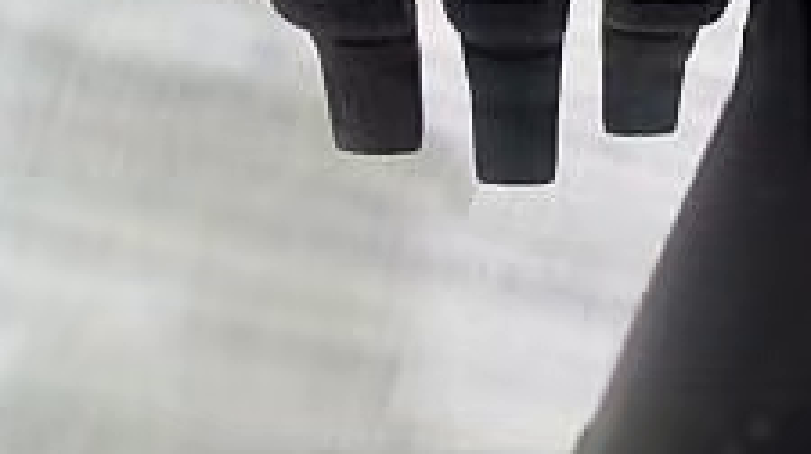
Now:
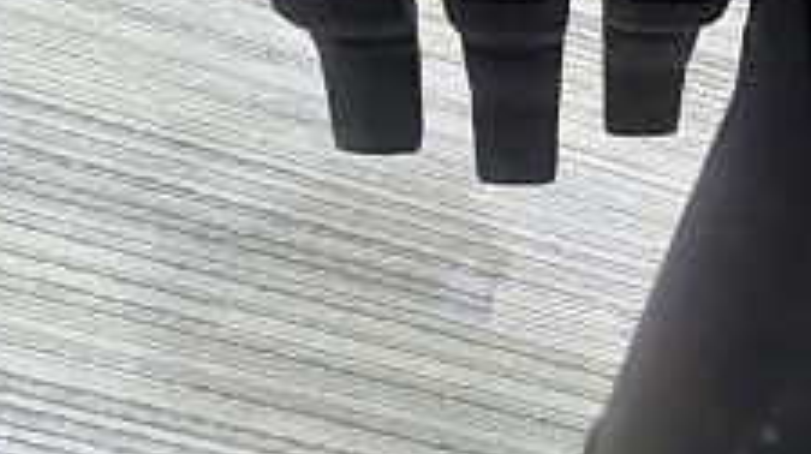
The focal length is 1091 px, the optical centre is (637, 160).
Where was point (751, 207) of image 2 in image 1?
on the gripper
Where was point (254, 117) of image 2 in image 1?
out of view
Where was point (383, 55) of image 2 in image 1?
on the gripper
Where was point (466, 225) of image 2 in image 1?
out of view
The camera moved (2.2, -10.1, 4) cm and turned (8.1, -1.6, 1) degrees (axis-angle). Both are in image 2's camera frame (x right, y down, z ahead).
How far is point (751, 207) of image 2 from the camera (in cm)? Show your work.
Same point in image 1: it moves with the camera, so can't triangulate
Depth ≈ 6.4 cm
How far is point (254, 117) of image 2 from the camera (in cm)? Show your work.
Same point in image 1: out of view, so can't triangulate
Depth ≈ 61.8 cm
